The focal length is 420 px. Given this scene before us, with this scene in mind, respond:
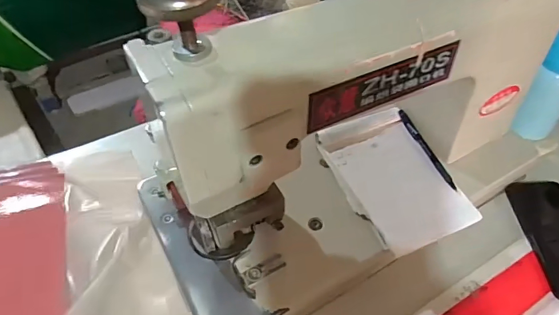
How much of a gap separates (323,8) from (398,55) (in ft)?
0.25

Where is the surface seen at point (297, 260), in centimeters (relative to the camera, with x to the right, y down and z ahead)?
(2.1, 11.2, 45.8)

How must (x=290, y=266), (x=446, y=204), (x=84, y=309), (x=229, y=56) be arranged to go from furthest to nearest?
1. (x=446, y=204)
2. (x=290, y=266)
3. (x=84, y=309)
4. (x=229, y=56)

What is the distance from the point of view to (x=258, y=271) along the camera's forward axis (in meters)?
0.46

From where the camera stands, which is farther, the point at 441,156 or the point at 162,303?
the point at 441,156

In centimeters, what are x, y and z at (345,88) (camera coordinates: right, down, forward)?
(5.5, -5.7, 34.0)

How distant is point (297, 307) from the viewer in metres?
0.44

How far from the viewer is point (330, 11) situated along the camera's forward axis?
0.35 meters

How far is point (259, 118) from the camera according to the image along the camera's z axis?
12.24 inches

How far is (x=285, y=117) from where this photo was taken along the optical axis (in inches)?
12.89

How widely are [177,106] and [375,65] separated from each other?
162 mm

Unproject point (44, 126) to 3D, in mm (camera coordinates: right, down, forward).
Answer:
(-888, -119, 1671)

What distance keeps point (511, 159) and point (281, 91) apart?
0.42m

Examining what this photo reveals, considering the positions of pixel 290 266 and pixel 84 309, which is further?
pixel 290 266

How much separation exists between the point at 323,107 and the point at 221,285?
221mm

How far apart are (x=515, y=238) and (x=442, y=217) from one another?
0.381 ft

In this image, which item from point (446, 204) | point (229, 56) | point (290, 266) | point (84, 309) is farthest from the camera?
point (446, 204)

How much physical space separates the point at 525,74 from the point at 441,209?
0.20m

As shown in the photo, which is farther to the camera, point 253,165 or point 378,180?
point 378,180

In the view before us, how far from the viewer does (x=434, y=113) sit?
0.53 meters

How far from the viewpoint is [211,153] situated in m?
0.32

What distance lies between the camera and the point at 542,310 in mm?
468

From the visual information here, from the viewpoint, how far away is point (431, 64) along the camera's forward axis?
378 mm
